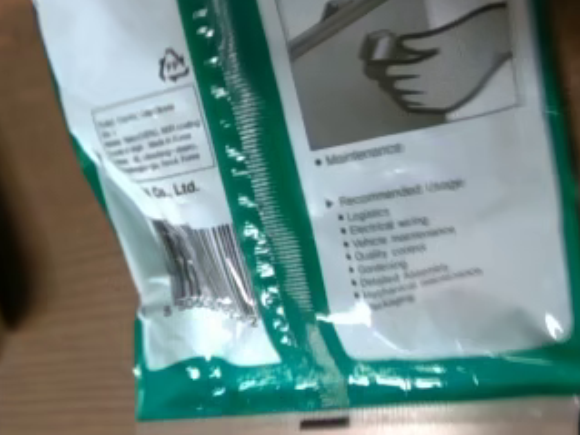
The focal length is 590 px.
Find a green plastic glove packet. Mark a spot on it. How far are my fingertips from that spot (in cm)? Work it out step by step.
Where the fingertips would meet: at (273, 425), depth: about 9.5 cm
Green plastic glove packet: at (293, 35), depth: about 14.4 cm
Forward = object depth - fingertip depth = 14.4 - 9.5 = 4.9 cm
Right of the fingertips: about 0.5 cm
Down from the fingertips: about -7.7 cm
Total distance = sqrt(forward^2 + right^2 + down^2) = sqrt(4.9^2 + 0.5^2 + (-7.7)^2) = 9.1 cm
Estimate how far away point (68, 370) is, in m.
0.22
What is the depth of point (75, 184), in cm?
19.7
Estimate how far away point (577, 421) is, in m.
0.09
